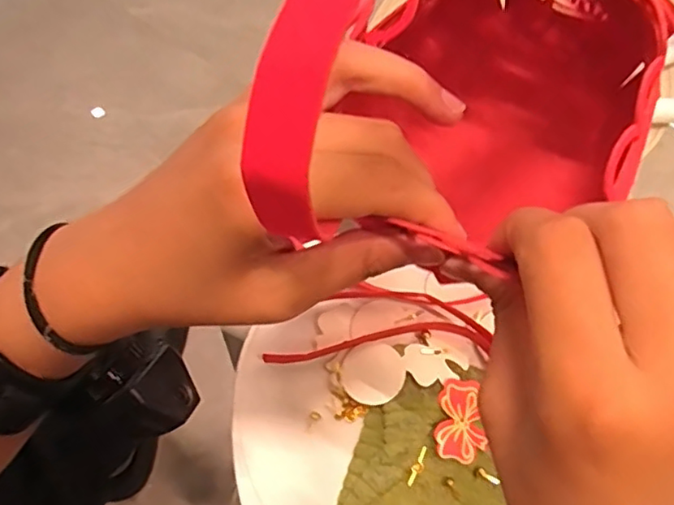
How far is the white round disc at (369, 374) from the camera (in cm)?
40.2
